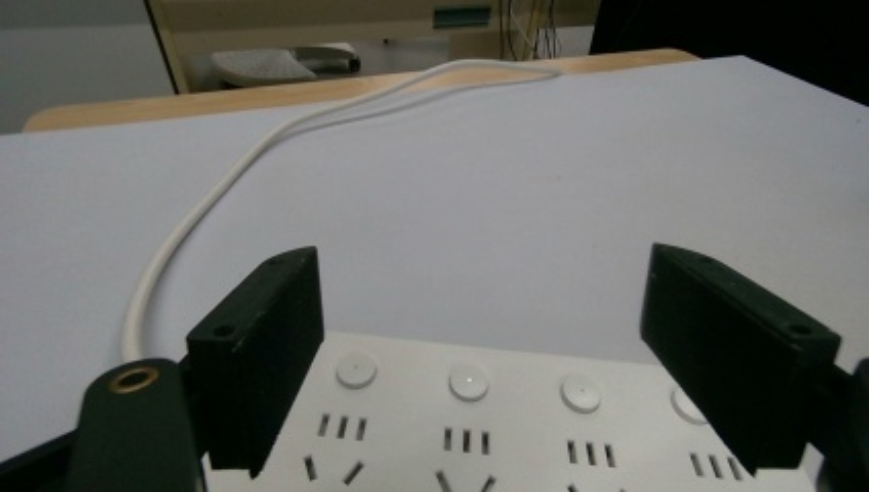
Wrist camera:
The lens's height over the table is 0.177 m.
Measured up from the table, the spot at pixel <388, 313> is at 0.000 m.
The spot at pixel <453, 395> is 0.030 m above the table.
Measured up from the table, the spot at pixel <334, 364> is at 0.031 m.
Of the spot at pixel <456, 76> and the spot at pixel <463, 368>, the spot at pixel <463, 368> is higher.
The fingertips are 0.097 m off the table.
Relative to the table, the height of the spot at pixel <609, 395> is 0.030 m.
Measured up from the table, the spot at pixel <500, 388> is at 0.030 m.
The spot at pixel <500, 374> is 0.030 m above the table.
